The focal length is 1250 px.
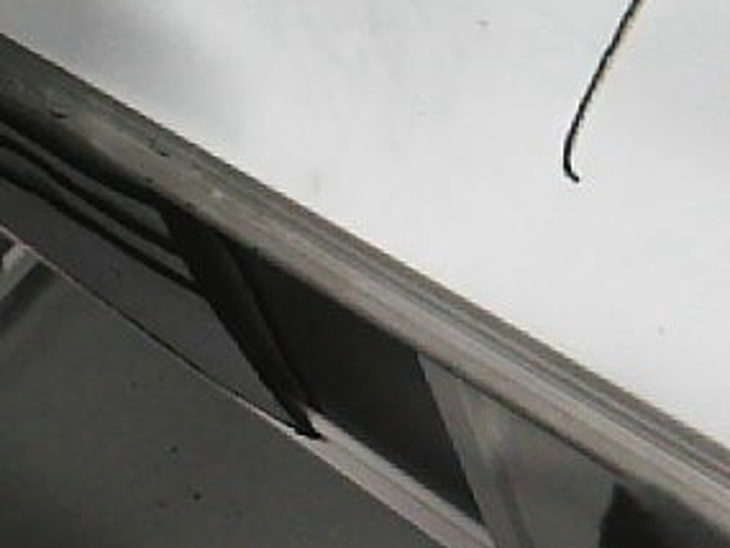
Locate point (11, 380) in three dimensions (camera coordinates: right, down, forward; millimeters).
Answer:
(-410, 124, 1430)

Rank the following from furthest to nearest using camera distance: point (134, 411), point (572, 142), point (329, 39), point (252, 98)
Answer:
1. point (134, 411)
2. point (252, 98)
3. point (329, 39)
4. point (572, 142)

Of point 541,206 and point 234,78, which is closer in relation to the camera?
point 541,206

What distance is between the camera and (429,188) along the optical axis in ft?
1.08

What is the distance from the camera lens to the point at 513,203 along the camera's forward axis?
1.030ft

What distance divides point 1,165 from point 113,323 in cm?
73.9

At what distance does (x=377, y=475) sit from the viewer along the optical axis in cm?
75.8

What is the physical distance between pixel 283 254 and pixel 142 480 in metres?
1.01

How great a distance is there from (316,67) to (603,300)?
0.334 feet

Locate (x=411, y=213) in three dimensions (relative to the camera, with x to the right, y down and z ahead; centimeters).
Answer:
(1.2, -1.6, 33.4)

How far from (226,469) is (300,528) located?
108mm

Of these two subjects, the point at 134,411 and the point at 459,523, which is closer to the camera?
the point at 459,523

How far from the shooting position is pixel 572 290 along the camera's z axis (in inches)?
12.17

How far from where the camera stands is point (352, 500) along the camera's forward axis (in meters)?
1.26

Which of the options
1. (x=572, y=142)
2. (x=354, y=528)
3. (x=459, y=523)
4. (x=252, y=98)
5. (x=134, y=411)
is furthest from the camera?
(x=134, y=411)

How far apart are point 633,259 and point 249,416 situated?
1.07 meters

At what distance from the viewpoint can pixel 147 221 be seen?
61.2cm

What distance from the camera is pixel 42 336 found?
4.759 ft

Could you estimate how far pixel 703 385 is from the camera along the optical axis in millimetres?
294

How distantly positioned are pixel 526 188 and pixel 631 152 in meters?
0.03

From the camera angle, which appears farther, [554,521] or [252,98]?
[554,521]

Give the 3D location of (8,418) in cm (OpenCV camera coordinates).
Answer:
(-40.6, 16.5, 140.5)

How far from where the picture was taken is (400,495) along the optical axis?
0.75 meters
